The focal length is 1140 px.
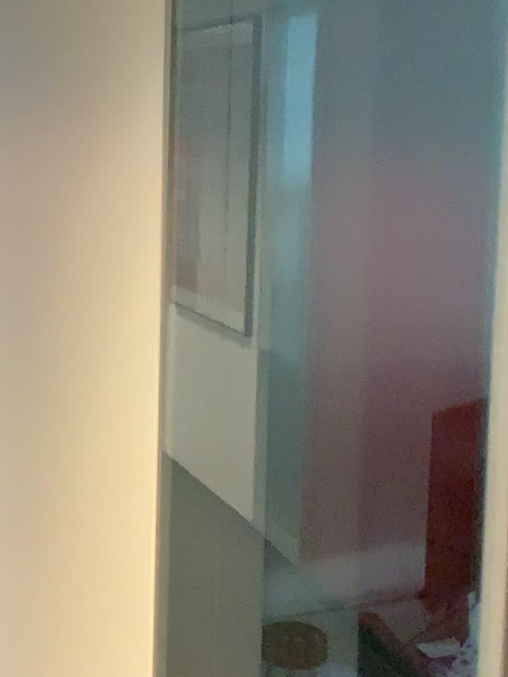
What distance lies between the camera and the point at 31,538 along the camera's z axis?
1433 mm

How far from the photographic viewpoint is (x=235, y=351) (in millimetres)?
932

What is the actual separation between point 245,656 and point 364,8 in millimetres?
557

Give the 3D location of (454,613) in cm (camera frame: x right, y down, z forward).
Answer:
(37, 51, 221)

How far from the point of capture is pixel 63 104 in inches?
47.2

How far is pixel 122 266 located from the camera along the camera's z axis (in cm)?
100

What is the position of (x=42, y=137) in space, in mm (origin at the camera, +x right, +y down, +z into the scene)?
(-246, -234, 1299)

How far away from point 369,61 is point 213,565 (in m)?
0.44

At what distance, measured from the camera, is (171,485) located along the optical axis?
3.05 feet

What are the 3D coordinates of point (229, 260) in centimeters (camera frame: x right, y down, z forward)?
(-2, -6, 92)

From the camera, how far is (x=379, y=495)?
2.35 meters

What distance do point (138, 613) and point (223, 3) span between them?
52 centimetres

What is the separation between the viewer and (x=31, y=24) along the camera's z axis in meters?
1.34

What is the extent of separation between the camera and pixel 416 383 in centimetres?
232

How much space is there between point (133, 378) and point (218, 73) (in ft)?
0.91

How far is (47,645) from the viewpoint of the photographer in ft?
4.42
